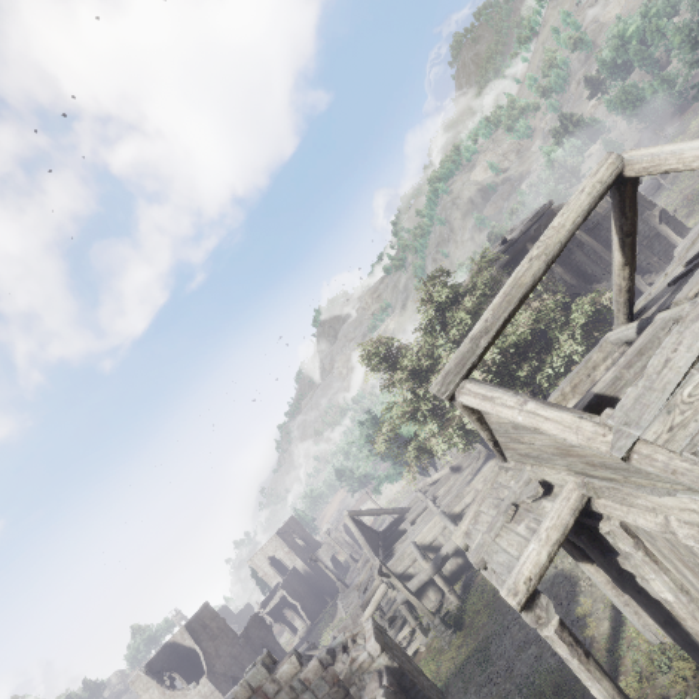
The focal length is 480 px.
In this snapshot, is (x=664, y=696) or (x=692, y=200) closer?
(x=664, y=696)

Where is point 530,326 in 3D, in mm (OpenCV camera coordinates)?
(7186, -814, 19181)

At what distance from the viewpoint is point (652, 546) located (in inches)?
291

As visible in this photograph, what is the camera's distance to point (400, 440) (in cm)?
4215

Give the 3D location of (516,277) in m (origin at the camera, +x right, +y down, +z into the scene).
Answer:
(2.89, -1.20, 8.41)

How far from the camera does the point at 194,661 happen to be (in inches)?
1646

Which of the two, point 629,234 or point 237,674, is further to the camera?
point 237,674

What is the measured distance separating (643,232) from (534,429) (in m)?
27.9

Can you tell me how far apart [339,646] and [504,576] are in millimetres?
6284

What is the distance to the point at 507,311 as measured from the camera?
27.2 feet

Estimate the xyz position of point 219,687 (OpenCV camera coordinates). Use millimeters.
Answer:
(-10358, 27117, 35652)

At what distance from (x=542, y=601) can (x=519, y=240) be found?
23.0 metres

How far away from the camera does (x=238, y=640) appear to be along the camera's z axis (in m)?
40.9

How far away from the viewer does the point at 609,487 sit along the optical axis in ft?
22.9

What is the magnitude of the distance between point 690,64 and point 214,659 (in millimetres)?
71597

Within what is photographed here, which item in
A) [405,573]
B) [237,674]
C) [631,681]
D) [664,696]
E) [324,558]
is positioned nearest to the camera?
[664,696]

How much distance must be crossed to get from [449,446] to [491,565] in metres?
14.6

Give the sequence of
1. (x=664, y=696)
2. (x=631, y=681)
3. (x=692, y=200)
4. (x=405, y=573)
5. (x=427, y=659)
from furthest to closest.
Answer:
(x=692, y=200) → (x=405, y=573) → (x=427, y=659) → (x=631, y=681) → (x=664, y=696)

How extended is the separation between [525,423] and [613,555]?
4.74 m

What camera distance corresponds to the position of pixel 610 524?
25.6 feet

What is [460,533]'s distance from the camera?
12030 mm

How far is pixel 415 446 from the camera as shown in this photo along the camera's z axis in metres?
22.8
